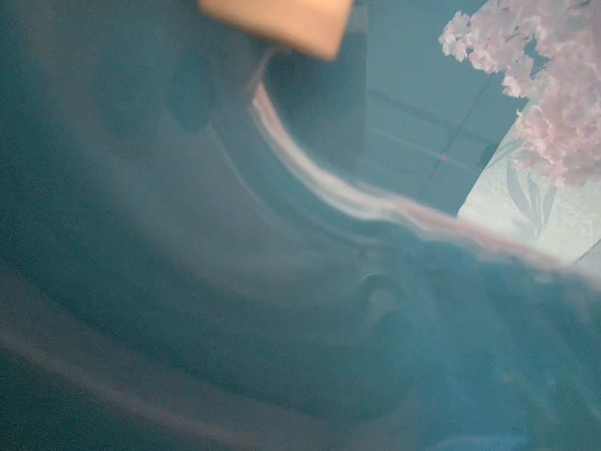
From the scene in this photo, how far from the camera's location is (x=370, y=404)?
85 millimetres

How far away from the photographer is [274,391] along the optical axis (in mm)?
91

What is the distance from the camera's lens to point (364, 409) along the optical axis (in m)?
0.085

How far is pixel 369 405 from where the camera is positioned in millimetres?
85

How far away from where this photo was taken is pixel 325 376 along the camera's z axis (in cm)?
9.5
